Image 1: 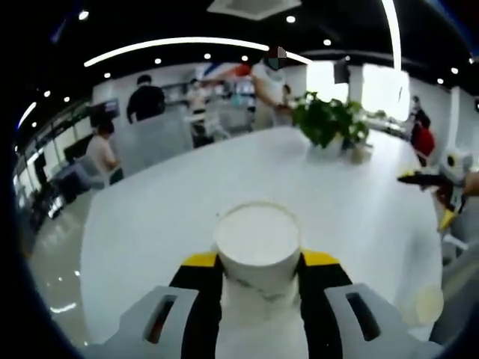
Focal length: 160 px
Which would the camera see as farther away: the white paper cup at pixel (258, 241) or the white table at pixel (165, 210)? The white table
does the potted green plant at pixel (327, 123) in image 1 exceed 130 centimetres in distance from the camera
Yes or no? No
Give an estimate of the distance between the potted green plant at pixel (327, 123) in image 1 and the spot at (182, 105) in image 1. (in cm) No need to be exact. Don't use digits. Four hundred seventy-six centimetres
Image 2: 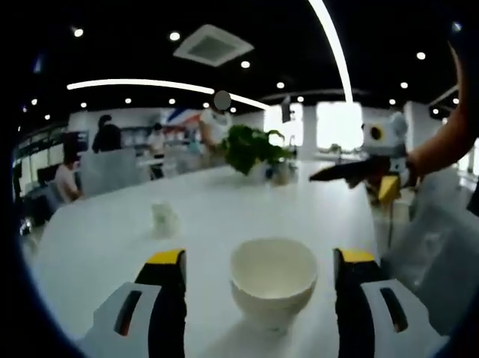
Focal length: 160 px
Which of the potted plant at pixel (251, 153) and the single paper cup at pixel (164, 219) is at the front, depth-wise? The single paper cup
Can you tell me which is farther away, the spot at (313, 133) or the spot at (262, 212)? The spot at (313, 133)
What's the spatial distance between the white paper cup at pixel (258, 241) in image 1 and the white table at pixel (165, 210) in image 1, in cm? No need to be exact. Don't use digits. Forty-four centimetres
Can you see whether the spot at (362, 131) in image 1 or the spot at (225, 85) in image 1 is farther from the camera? The spot at (225, 85) in image 1
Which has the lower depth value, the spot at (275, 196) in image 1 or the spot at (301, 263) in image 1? The spot at (301, 263) in image 1
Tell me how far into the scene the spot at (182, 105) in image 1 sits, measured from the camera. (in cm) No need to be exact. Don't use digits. Four hundred three centimetres
